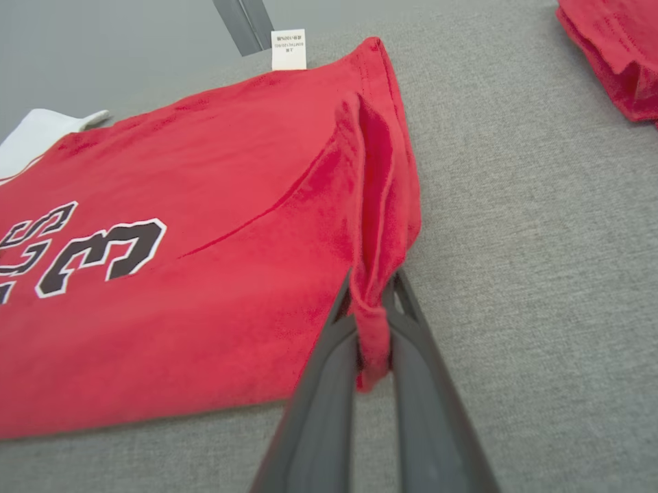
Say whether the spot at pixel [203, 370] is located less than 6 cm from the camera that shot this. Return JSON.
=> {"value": false}
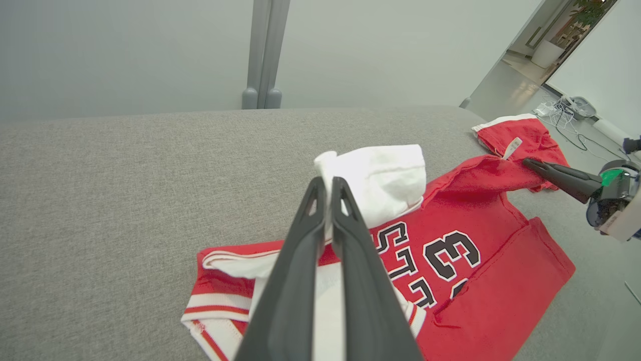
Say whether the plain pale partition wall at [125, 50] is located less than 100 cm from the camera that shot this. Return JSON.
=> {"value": true}
